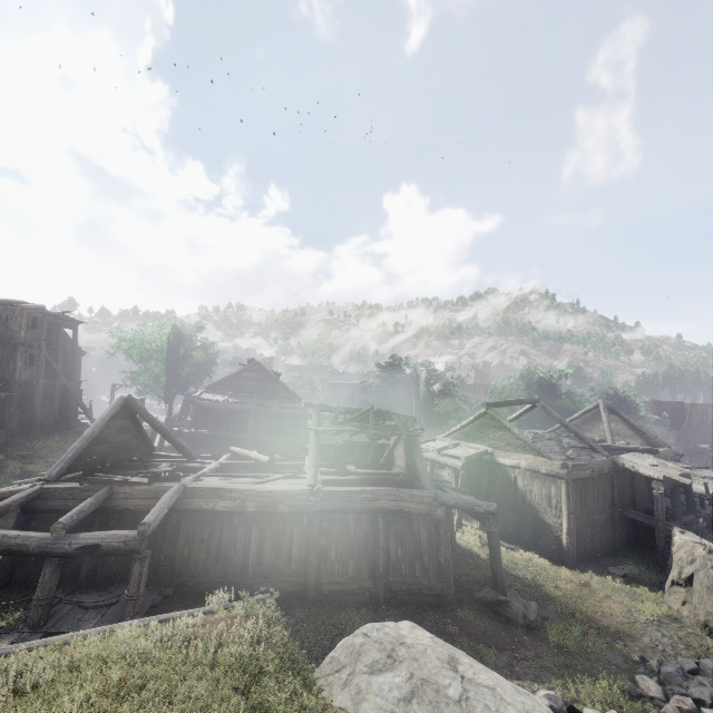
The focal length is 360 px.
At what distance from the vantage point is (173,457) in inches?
814

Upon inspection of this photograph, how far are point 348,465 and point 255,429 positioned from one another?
47.3ft

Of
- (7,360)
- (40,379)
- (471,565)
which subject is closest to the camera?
(471,565)

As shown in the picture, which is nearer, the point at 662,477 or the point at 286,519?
the point at 286,519

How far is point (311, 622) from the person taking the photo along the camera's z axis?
10898mm

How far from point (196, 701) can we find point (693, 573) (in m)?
18.7

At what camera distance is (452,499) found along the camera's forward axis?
1340 cm

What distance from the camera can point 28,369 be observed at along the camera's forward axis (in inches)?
1041

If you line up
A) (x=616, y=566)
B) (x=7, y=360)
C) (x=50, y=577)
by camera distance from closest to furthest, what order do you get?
(x=50, y=577) < (x=616, y=566) < (x=7, y=360)

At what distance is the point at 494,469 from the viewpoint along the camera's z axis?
21.7m

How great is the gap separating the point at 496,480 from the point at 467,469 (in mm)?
2248

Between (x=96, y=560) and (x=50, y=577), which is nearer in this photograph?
(x=50, y=577)

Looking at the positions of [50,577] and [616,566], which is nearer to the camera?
[50,577]

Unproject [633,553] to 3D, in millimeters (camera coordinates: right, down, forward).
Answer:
(15446, 10971, 19891)

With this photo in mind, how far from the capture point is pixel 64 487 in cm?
1194

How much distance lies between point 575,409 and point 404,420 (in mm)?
30499

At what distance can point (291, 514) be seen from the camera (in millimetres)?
12695

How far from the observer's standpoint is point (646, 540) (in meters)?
21.2

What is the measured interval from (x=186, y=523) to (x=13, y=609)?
15.2ft

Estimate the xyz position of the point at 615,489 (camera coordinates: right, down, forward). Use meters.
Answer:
(14.93, 7.67, 20.55)

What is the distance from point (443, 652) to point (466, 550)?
10447mm

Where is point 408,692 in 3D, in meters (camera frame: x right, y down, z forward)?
(1.05, 6.83, 7.25)

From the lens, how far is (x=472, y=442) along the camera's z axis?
23.3 metres
